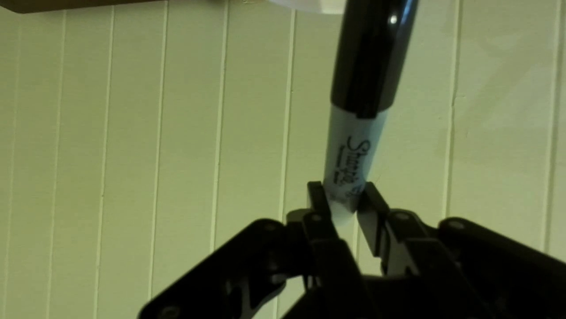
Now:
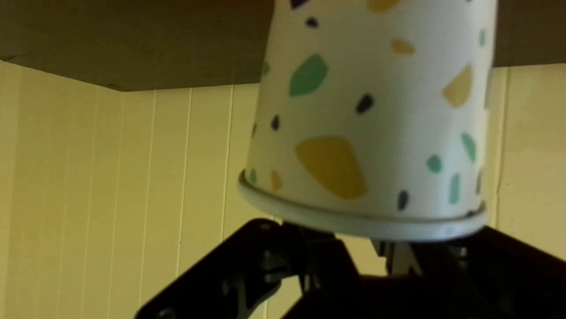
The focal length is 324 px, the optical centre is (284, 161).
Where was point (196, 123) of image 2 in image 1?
[120, 54]
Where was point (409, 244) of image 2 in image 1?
on the gripper
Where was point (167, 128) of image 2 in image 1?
[81, 61]
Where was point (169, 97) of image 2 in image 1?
[83, 24]
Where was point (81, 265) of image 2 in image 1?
out of view
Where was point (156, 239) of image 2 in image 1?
[70, 196]
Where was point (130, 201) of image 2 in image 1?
[31, 155]
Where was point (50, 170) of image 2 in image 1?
out of view
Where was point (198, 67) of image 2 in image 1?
out of view
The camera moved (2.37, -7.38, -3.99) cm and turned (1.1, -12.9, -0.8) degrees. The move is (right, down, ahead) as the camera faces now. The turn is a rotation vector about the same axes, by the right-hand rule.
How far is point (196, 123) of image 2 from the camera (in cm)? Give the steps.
Same point in image 1: (120, 54)
Lens distortion: small
With the camera's turn undone = (120, 54) rotated by (-1.1, 12.9, 0.8) degrees = (205, 68)
Parallax in y = 68 - 123 = -55 px
Pixels from centre = 68 - 161 = -93 px
Depth = (focal length * move down - pixels from centre * move ahead) / parallax = (324 * (-7.38) - (-93) * (-3.99)) / (-55) = (-2391.12 - 371.07) / (-55) = -2762.19 / (-55) = 50.2 cm
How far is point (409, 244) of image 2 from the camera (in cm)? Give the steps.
Same point in image 1: it moves with the camera, so can't triangulate
Depth by eye ≈ 10.1 cm
